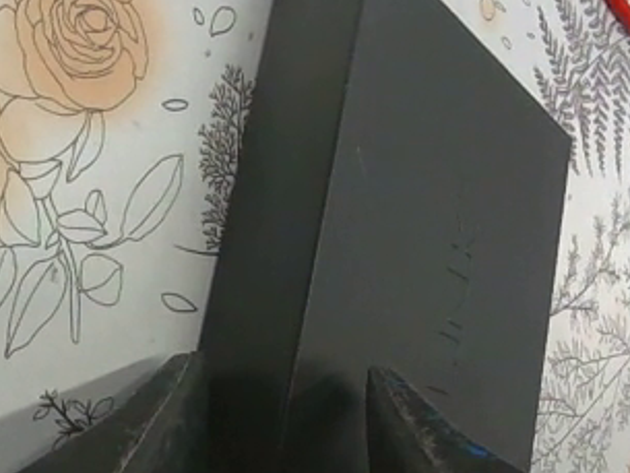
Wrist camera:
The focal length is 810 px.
Can you tell how far the point at (494, 110) is from the camera?
Answer:
7.8 inches
Can you tell how far the point at (407, 432) is from the camera?
Answer:
4.2 inches
Can you tell how far the point at (129, 62) is from the camera?
Answer:
5.7 inches
Can you tell how far the point at (87, 158) is from the camera?
Answer:
5.4 inches
Can you tell how far the point at (207, 275) is from the camera?
Answer:
6.2 inches
